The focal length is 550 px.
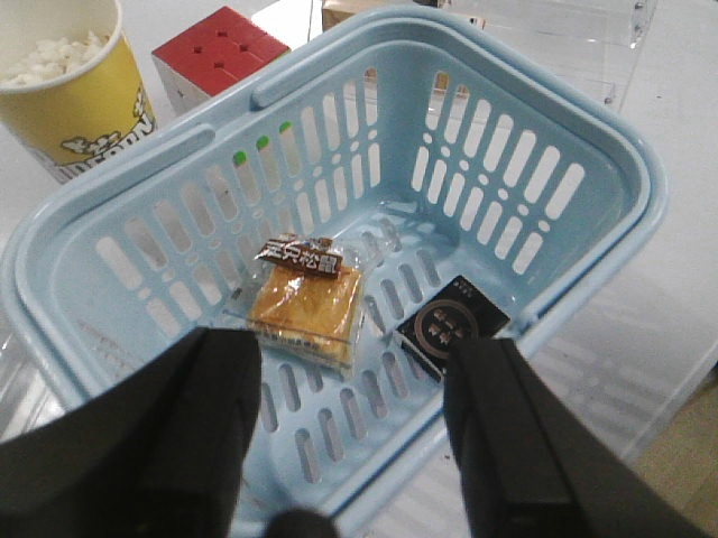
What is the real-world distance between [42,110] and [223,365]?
0.338 meters

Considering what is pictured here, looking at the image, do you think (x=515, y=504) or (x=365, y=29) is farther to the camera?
(x=365, y=29)

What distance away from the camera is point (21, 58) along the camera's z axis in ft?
1.244

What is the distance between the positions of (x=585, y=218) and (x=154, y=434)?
1.032 feet

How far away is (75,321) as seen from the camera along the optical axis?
27.6 cm

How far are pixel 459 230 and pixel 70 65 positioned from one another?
32.0 cm

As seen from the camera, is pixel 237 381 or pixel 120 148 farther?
pixel 120 148

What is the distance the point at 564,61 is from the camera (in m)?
0.612

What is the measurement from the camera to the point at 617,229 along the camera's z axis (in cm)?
27.8

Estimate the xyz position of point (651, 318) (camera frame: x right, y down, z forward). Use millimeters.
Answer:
(240, 62, 457)

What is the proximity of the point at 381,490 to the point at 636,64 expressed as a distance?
56.0cm

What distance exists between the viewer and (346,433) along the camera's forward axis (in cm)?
40.0

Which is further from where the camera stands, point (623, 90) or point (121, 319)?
point (623, 90)

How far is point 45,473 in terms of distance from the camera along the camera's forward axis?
0.067 metres

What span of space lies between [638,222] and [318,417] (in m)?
0.254

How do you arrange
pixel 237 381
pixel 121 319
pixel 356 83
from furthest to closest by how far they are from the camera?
pixel 356 83 → pixel 121 319 → pixel 237 381

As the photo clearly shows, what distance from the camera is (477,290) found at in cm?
43.2

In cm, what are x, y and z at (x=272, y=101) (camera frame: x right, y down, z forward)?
(-5.5, -8.9, 34.2)

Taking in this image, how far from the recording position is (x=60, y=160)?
41.8 cm

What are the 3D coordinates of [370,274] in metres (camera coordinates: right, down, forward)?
(0.009, 0.026, 0.469)

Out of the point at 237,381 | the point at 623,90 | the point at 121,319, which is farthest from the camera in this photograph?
the point at 623,90

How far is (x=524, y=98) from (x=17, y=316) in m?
0.300

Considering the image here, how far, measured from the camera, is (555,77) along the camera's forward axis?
33.4 centimetres
